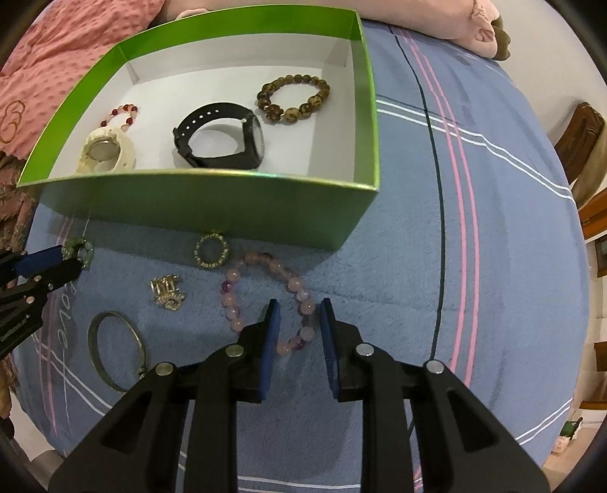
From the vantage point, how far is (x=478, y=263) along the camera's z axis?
140 mm

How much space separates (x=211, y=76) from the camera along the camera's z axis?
18.8cm

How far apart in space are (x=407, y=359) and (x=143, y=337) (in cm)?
17.2

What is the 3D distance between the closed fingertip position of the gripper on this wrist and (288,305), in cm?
0.9

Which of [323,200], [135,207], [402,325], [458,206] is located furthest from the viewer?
[458,206]

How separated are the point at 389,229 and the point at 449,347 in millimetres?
93

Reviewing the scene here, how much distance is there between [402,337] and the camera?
0.417ft

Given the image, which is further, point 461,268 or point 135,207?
point 461,268

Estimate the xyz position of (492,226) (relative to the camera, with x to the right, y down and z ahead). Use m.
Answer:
(0.164, -0.018, 0.148)

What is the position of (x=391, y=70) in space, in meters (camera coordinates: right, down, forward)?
(0.107, -0.207, 0.198)

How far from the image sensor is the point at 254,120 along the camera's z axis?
13.0 cm

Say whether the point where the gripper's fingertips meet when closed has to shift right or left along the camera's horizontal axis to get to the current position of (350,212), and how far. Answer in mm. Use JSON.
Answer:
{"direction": "right", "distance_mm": 19}

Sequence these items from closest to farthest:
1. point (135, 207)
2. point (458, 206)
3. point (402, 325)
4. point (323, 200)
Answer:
point (323, 200), point (135, 207), point (402, 325), point (458, 206)

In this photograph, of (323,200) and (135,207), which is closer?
(323,200)

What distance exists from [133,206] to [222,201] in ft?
0.212

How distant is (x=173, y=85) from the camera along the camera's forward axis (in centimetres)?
18.6

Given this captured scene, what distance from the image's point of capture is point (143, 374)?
0.378ft

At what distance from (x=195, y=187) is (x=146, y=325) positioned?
107 mm

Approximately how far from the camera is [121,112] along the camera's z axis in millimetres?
178

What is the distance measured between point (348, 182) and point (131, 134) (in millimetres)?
226

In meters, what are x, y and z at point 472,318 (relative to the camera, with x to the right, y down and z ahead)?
(0.124, 0.051, 0.129)

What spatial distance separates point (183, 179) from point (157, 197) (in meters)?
0.030

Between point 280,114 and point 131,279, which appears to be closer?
point 131,279

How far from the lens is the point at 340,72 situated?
0.186 metres

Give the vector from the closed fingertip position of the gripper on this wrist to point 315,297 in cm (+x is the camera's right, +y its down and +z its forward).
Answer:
(0.8, -0.8, 0.5)

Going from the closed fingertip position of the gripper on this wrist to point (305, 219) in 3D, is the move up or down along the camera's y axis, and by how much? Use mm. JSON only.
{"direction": "up", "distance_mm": 49}

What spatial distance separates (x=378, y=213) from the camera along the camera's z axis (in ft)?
0.487
